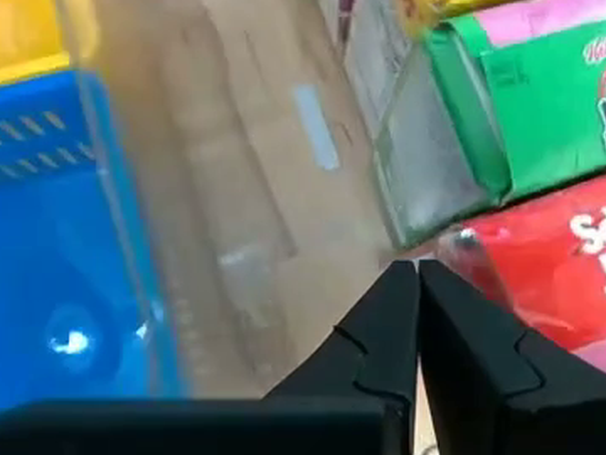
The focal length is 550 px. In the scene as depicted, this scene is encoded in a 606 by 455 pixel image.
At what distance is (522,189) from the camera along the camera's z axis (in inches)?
4.07

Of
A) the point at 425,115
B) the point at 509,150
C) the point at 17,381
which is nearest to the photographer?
the point at 509,150

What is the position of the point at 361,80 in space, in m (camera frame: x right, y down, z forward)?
(0.023, -0.058, 0.211)

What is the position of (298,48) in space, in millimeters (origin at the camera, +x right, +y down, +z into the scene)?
(-1, -79, 240)

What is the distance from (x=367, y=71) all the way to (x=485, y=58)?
0.090m

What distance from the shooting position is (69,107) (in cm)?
18.9

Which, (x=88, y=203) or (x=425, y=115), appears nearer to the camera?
(x=425, y=115)

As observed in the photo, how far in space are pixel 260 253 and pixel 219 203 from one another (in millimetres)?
27

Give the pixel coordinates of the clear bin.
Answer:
[263, 216]

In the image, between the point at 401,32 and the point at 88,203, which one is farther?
the point at 88,203

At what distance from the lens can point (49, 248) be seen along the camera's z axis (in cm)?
22.7

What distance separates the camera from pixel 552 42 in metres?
0.105

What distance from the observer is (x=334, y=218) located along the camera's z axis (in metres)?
0.230

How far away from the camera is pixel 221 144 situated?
0.770ft

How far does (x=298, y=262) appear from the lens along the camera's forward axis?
228 millimetres

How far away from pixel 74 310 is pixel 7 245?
37mm

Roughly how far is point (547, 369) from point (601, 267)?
50 mm

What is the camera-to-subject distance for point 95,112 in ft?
0.580
